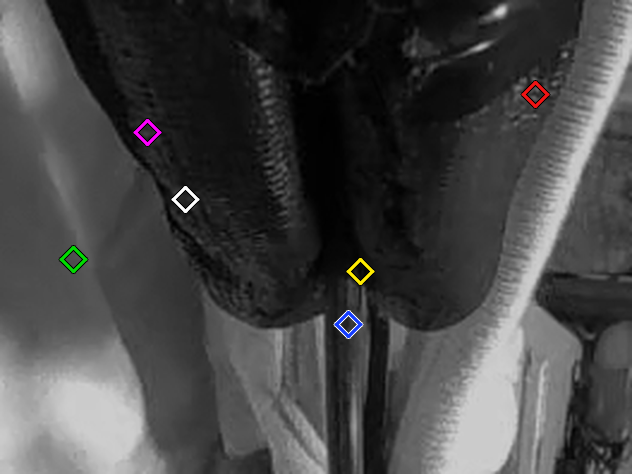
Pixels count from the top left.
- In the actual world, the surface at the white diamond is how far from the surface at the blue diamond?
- 2.3 cm
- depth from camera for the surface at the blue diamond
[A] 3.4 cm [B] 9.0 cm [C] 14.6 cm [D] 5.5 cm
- [B] 9.0 cm
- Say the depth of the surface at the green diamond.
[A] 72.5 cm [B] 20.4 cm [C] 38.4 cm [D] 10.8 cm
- [B] 20.4 cm
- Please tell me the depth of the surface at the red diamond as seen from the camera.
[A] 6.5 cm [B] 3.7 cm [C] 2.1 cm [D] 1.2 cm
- [A] 6.5 cm
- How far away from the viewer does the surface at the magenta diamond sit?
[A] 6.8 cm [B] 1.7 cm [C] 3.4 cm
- [A] 6.8 cm
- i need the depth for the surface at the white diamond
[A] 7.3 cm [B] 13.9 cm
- [A] 7.3 cm
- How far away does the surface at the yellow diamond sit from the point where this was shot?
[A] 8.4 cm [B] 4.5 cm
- [A] 8.4 cm
